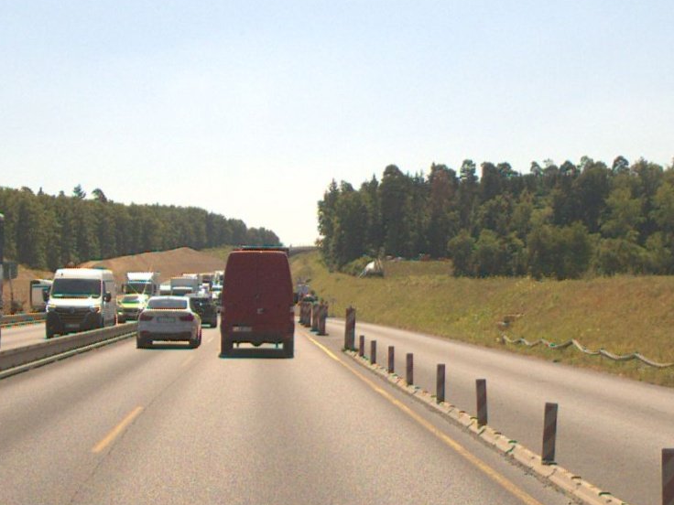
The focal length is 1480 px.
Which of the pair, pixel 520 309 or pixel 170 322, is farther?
pixel 520 309

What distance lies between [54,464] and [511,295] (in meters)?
64.6

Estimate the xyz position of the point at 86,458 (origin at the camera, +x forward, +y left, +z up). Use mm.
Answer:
(13903, 2372, -1863)

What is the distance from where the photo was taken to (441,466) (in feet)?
44.0

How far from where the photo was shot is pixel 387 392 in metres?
24.4

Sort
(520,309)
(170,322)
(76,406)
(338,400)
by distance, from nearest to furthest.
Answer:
(76,406) → (338,400) → (170,322) → (520,309)

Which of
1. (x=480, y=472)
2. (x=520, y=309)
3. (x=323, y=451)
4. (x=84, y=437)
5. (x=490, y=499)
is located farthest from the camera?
(x=520, y=309)

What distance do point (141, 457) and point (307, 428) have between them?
358 cm

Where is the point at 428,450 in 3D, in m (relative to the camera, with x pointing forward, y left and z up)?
(14.74, -0.91, -1.89)

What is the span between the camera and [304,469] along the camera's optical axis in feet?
43.6

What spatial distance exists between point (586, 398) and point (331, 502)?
42.0 feet

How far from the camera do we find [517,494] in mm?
11658

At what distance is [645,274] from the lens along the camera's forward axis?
61.7 m

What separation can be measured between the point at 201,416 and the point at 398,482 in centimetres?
684

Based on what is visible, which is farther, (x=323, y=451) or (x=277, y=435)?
(x=277, y=435)

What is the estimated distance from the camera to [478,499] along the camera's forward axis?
448 inches

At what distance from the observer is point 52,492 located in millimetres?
11367

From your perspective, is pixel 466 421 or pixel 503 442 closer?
pixel 503 442

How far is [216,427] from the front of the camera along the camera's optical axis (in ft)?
56.6

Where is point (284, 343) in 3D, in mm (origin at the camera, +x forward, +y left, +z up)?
(39184, 1410, -2297)

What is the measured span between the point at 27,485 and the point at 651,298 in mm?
40934

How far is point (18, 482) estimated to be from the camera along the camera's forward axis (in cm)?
1194

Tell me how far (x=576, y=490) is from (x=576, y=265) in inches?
2183
